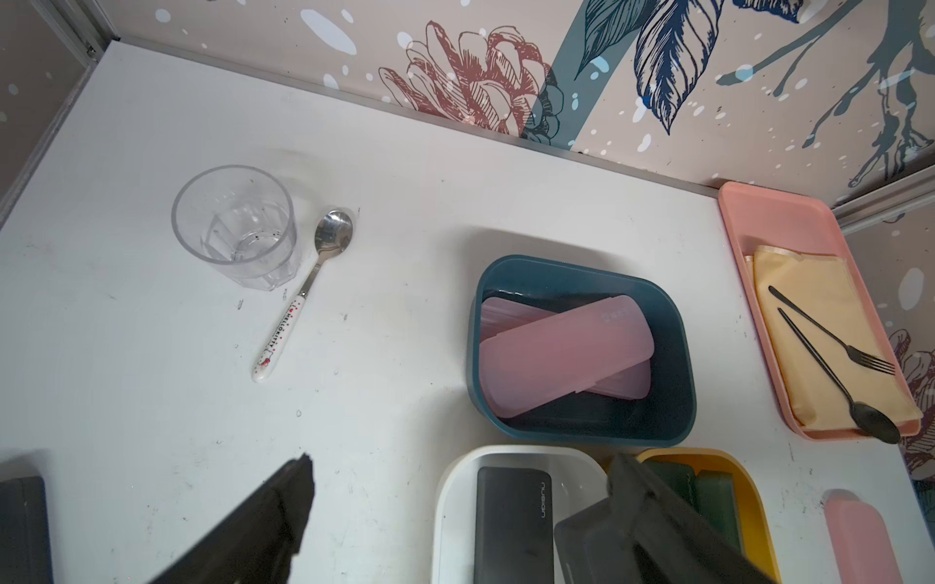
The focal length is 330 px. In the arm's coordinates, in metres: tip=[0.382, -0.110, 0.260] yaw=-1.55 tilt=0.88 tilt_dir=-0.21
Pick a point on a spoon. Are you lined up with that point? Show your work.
Spoon: pixel (288, 324)
Spot straight below the gripper: (392, 438)
Error right in the picture ~ -0.107 m
Error up in the picture ~ 0.095 m
Picture right, in the arm's axes = (cos(yaw), sin(yaw)) = (cos(-1.55), sin(-1.55)) = (0.021, -1.000)
Picture up, in the arm's axes = (-sin(yaw), cos(yaw)) = (1.000, 0.021)
Move = error right * picture right + error up * picture up = -0.107 * (0.021, -1.000) + 0.095 * (1.000, 0.021) = (0.093, 0.109) m
Goal = tip + move = (0.382, -0.110) + (0.093, 0.109) = (0.475, -0.001) m
Distance to move = sqrt(0.093**2 + 0.109**2) = 0.143 m
Lined up (within 0.02 m)? 0.143 >= 0.02, so no
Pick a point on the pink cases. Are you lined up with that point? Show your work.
Pink cases: pixel (564, 355)
Spot straight below the gripper: (392, 438)
Error right in the picture ~ 0.171 m
Error up in the picture ~ 0.075 m
Picture right, in the arm's axes = (cos(yaw), sin(yaw)) = (cos(-1.55), sin(-1.55)) = (0.021, -1.000)
Picture up, in the arm's axes = (-sin(yaw), cos(yaw)) = (1.000, 0.021)
Move = error right * picture right + error up * picture up = 0.171 * (0.021, -1.000) + 0.075 * (1.000, 0.021) = (0.079, -0.169) m
Goal = tip + move = (0.382, -0.110) + (0.079, -0.169) = (0.461, -0.279) m
Distance to move = sqrt(0.079**2 + (-0.169)**2) = 0.187 m
Lined up (within 0.02 m)? 0.187 >= 0.02, so no
